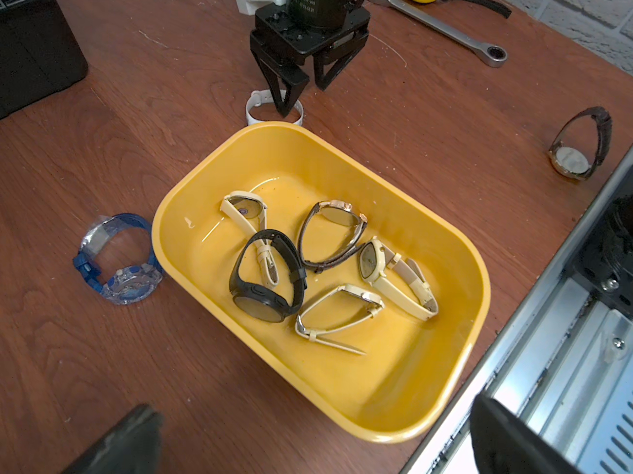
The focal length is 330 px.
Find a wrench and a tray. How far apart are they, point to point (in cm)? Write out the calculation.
Wrench: at (435, 20), depth ≈ 48.8 cm
Tray: at (390, 379), depth ≈ 26.5 cm
Gap in the image plane ≈ 41.8 cm
Depth gap = 48.8 - 26.5 = 22.3 cm
Distance = sqrt(gap in the image plane^2 + depth gap^2) = sqrt(41.8^2 + 22.3^2) = 47.4 cm
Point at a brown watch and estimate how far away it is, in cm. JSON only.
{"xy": [581, 144], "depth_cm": 40.3}
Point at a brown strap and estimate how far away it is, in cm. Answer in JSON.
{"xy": [334, 232], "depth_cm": 32.0}
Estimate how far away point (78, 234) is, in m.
0.31
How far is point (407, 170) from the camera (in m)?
0.37
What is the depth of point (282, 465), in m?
0.24
